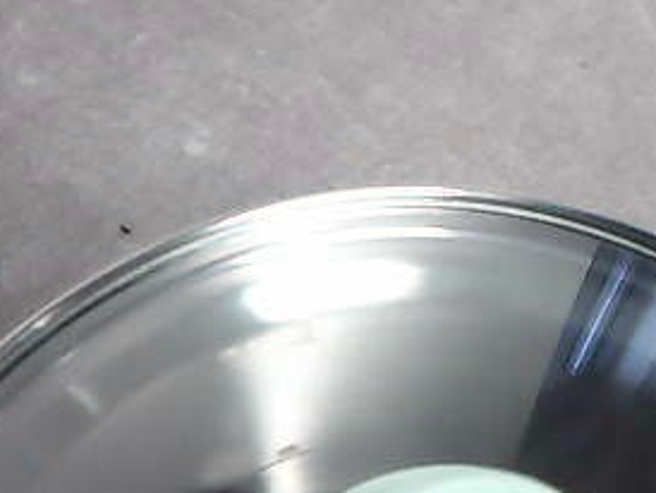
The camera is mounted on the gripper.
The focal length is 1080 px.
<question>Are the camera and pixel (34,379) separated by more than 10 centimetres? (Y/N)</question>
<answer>Y.</answer>
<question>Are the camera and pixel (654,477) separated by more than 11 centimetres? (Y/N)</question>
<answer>Y.</answer>
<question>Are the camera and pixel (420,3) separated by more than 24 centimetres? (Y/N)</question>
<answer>Y.</answer>
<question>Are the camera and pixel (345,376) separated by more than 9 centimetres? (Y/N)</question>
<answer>Y.</answer>
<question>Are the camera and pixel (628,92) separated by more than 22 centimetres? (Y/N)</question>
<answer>Y.</answer>
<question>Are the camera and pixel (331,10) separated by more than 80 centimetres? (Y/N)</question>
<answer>N.</answer>
